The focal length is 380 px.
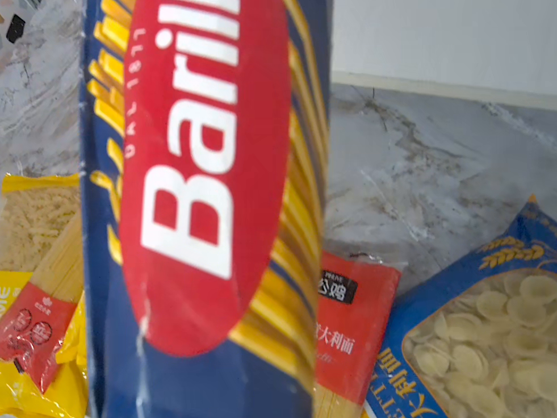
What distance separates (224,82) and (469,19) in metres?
0.416

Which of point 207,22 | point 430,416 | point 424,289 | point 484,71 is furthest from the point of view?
point 484,71

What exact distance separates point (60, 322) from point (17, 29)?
66.1 cm

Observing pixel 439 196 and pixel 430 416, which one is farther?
pixel 439 196

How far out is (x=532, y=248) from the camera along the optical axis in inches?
13.19

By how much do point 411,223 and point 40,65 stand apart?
2.068ft

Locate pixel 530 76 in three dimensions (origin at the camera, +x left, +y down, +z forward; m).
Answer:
(-0.202, -0.104, 0.374)

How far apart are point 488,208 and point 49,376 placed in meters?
0.449

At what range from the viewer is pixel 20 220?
0.426 meters

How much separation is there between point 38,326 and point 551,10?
0.548 metres

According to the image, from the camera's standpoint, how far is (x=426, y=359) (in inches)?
13.05

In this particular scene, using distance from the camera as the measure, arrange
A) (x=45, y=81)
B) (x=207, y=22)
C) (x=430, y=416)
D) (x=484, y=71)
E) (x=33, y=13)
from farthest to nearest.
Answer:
(x=33, y=13) > (x=45, y=81) > (x=484, y=71) > (x=430, y=416) > (x=207, y=22)

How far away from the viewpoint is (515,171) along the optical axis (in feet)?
1.354

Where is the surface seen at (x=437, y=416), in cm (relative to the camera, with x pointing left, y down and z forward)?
(-10.9, 14.0, 31.3)

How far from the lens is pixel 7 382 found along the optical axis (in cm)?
35.3

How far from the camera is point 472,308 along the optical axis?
1.089ft

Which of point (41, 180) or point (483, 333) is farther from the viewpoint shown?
point (41, 180)

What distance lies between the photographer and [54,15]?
2.126 ft

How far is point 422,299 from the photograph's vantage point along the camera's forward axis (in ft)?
1.154

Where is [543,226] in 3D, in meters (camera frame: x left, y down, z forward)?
(-0.194, 0.012, 0.346)

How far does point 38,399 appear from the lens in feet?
1.155

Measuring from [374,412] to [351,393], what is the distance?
0.95 inches

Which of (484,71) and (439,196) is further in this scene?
(439,196)
